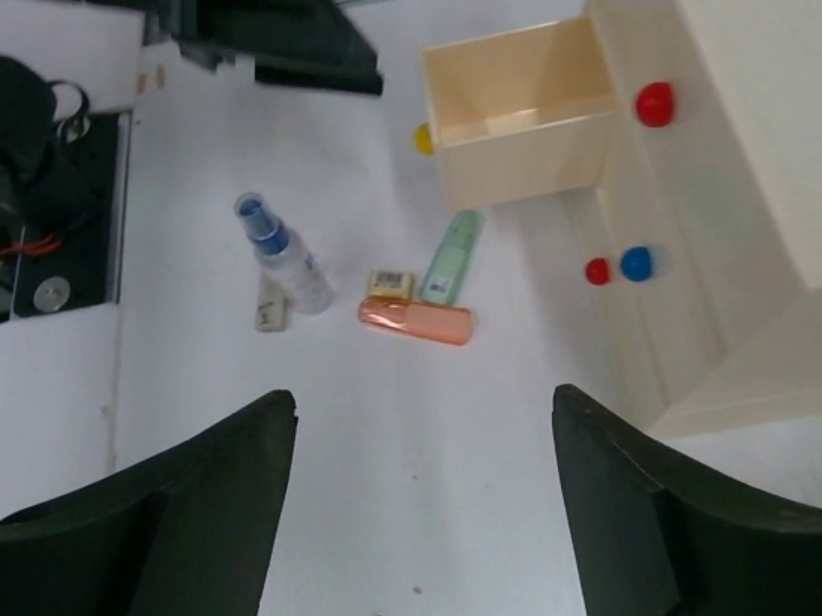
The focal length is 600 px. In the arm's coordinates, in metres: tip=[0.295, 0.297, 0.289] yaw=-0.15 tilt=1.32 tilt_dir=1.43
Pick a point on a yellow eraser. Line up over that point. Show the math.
Yellow eraser: pixel (389, 284)
Spot straight below the gripper: (454, 526)
Error right in the picture ≈ -0.045 m
Error up in the picture ≈ 0.171 m
Picture right, in the arm's axes = (cos(yaw), sin(yaw)) = (cos(-0.15), sin(-0.15)) = (0.989, -0.149)
Picture up, in the arm's axes = (-sin(yaw), cos(yaw)) = (0.149, 0.989)
Move = error right · picture right + error up · picture up = -0.045 · (0.989, -0.149) + 0.171 · (0.149, 0.989) = (-0.019, 0.176) m
New position = tip + move = (0.295, 0.297) + (-0.019, 0.176) = (0.276, 0.473) m
Length of the move = √((-0.019)² + 0.176²) = 0.177 m
Lined up before the move (within 0.02 m)? 0.177 ≥ 0.02, so no
